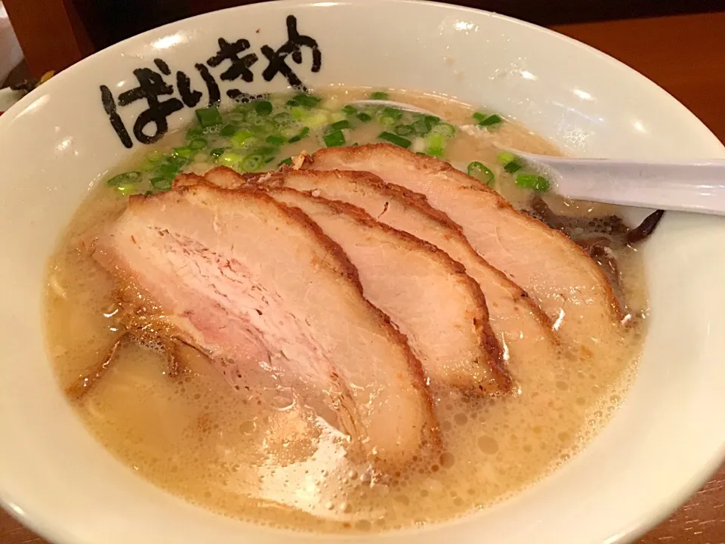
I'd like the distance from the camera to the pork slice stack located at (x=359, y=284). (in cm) 22.0
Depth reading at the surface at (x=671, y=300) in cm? 23.6
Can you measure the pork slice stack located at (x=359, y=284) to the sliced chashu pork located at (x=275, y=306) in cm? 2.3
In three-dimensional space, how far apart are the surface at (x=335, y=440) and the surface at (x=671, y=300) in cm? 10.0
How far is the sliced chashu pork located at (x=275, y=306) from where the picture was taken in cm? 22.5
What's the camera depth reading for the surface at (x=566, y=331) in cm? 23.4
